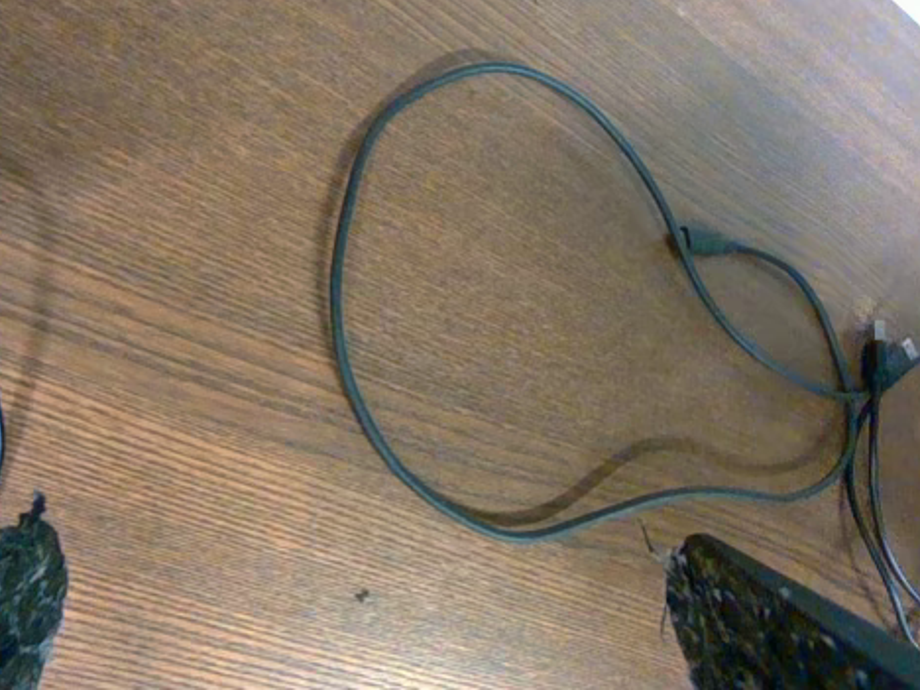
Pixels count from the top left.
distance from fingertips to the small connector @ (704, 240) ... 28 cm
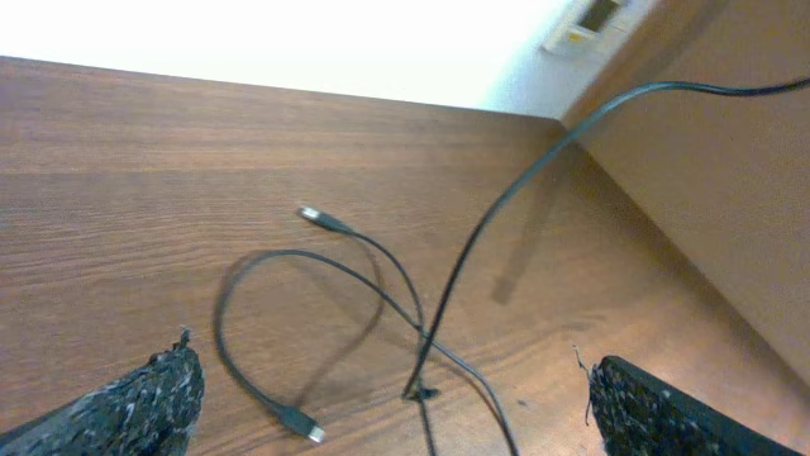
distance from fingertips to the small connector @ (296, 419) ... 22 cm
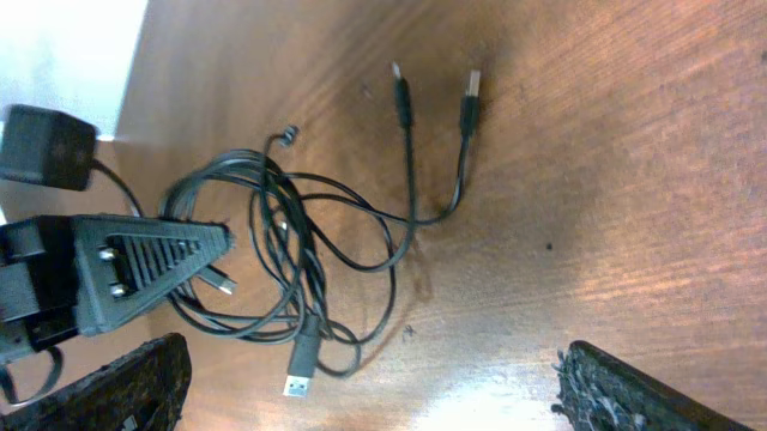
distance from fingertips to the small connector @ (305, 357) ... 14 cm
